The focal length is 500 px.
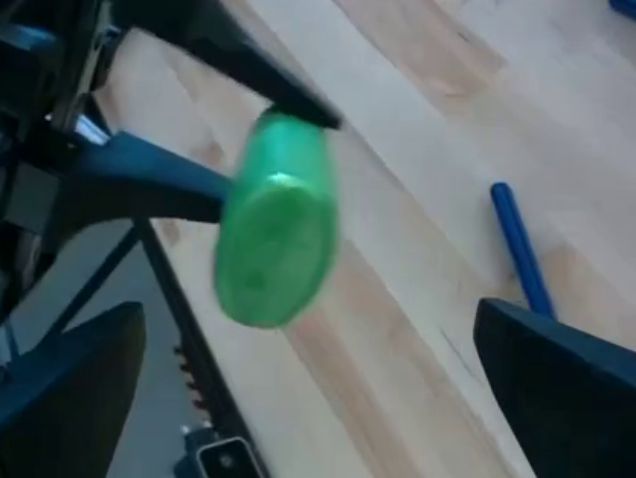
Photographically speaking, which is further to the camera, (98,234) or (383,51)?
(98,234)

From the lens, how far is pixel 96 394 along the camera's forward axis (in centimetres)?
8.0

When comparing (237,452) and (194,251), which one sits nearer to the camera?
(237,452)

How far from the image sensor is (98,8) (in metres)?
0.14

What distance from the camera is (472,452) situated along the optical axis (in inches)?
10.40

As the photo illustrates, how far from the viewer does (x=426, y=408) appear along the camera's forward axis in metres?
0.28

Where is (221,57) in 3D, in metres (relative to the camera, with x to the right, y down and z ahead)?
(-0.028, -0.052, 0.140)

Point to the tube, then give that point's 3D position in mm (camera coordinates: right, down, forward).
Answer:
[276,222], at (-9, -4, 106)

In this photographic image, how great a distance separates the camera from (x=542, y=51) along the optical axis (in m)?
0.28

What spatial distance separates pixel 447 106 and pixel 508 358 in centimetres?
22.0

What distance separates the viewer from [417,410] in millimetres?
282

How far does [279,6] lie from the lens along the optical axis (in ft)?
1.27

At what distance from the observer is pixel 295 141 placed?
0.13 meters

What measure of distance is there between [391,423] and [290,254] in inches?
8.41

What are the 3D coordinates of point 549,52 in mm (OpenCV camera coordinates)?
(122, -99, 275)

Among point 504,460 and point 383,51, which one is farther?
point 383,51

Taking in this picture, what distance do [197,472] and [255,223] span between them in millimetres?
237

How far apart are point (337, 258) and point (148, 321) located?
189 millimetres
